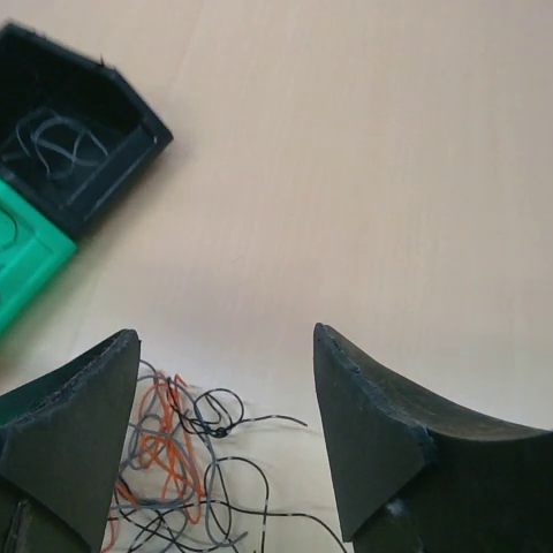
Question: whats the distance gripper tips -> the black bin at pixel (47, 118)
Use cm.
Answer: Roughly 39.4 centimeters

